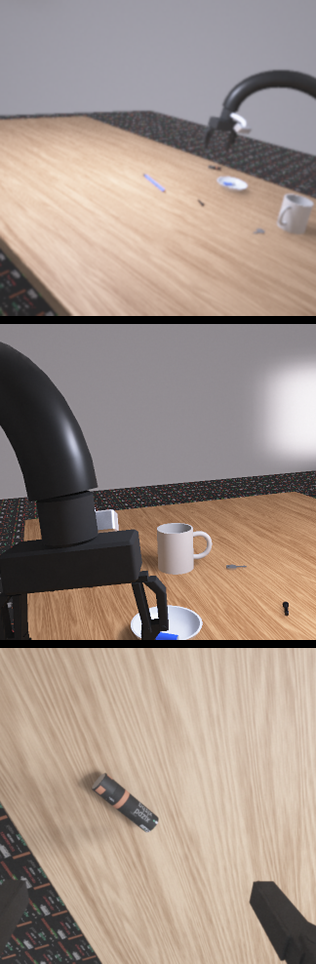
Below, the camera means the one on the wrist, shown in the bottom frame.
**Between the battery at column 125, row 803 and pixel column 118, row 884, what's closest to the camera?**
The battery at column 125, row 803

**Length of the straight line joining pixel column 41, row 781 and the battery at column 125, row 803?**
0.058 m

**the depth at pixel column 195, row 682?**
0.164 m

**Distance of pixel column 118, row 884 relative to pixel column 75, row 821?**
0.069 m

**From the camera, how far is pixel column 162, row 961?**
0.280 m

